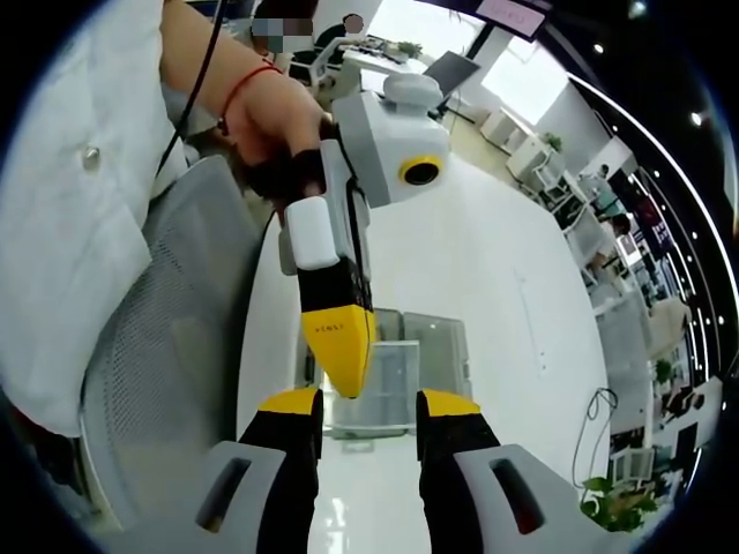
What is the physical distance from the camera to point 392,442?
0.888 feet

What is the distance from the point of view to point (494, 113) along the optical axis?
330.8cm

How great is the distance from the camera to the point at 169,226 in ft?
0.570

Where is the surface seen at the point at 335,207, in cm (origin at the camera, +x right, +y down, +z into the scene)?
(-1.5, -3.3, 10.4)

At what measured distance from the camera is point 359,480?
0.232 meters

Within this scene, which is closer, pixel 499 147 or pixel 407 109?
pixel 407 109

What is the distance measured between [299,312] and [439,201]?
1.398ft

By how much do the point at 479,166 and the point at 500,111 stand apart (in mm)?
1914

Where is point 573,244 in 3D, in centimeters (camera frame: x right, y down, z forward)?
(161.9, -31.2, 144.3)

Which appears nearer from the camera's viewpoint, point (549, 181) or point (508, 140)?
point (549, 181)

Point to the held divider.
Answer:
[393, 382]

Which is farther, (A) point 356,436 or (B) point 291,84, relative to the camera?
(A) point 356,436

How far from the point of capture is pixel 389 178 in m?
0.141

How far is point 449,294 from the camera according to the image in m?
0.423

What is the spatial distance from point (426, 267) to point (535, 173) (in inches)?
140.49

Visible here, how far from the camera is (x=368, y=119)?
0.356 feet

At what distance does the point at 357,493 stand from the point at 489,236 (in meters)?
0.611

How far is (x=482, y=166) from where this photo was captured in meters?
2.737
